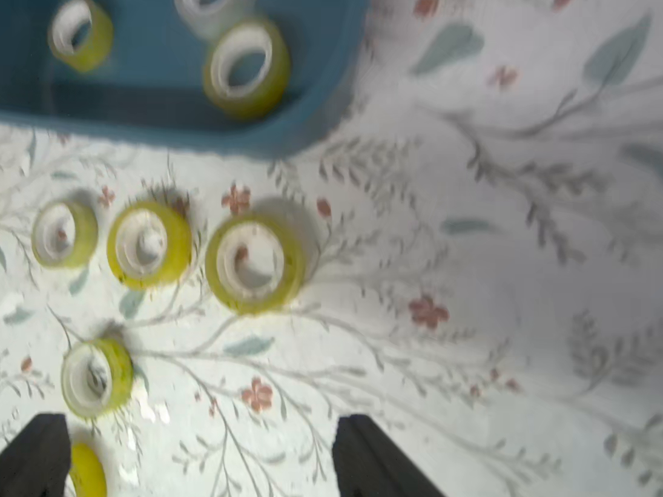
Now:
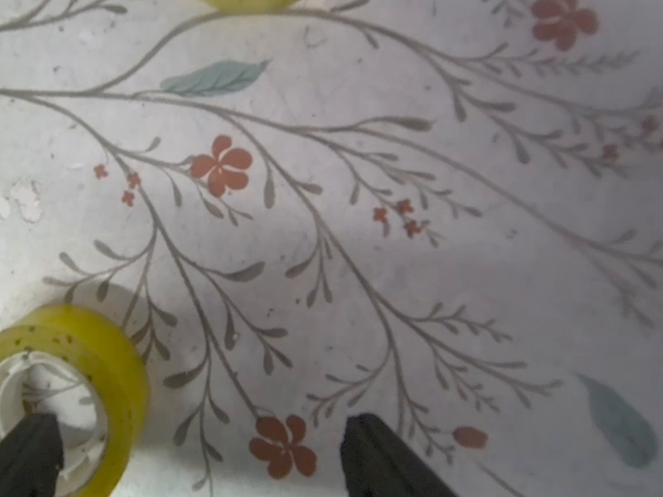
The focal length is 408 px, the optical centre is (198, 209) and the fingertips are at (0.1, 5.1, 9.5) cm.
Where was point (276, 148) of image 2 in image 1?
[284, 385]
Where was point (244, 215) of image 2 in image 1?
[272, 424]
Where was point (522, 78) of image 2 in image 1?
[411, 346]
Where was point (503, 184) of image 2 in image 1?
[414, 409]
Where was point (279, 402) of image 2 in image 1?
out of view
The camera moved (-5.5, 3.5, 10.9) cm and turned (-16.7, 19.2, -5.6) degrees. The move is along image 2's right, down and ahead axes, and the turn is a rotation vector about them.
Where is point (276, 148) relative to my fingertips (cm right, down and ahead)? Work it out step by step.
In image 1: (284, 385)
Lens distortion: small
With the camera's turn undone = (284, 385) rotated by (16.7, -19.2, 5.6) degrees = (133, 255)
Parallax in x = 133 − 276 = -143 px
Pixels from centre = 133 − 198 = -65 px
Depth = (focal length × move right − pixels from centre × move ahead) / parallax = (408 × (-5.5) − (-65) × 10.9) / (-143) = (-2244 − (-708.5)) / (-143) = -1535.5 / (-143) = 10.7 cm
Right of the camera = (x − centre x) × depth / focal length = (276 − 198) × 10.7 / 408 = 2.0 cm
Down from the camera = (y − centre y) × depth / focal length = (148 − 209) × 10.7 / 408 = -1.6 cm
Offset = (right, down, depth) − fingertips = (2.0, -1.6, 10.7) − (0.1, 5.1, 9.5) = (1.9, -6.7, 1.2) cm
Would closing now pinch that exact spot? no
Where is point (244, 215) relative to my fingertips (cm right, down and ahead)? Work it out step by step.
In image 1: (272, 424)
Lens distortion: small
With the camera's turn undone = (272, 424) rotated by (16.7, -19.2, 5.6) degrees = (119, 288)
Parallax in x = 119 − 244 = -125 px
Pixels from centre = 119 − 198 = -79 px
Depth = (focal length × move right − pixels from centre × move ahead) / parallax = (408 × (-5.5) − (-79) × 10.9) / (-125) = (-2244 − (-861.1)) / (-125) = -1382.9 / (-125) = 11.1 cm
Right of the camera = (x − centre x) × depth / focal length = (244 − 198) × 11.1 / 408 = 1.3 cm
Down from the camera = (y − centre y) × depth / focal length = (215 − 209) × 11.1 / 408 = 0.2 cm
Offset = (right, down, depth) − fingertips = (1.3, 0.2, 11.1) − (0.1, 5.1, 9.5) = (1.2, -4.9, 1.6) cm
Would closing now pinch that exact spot? no
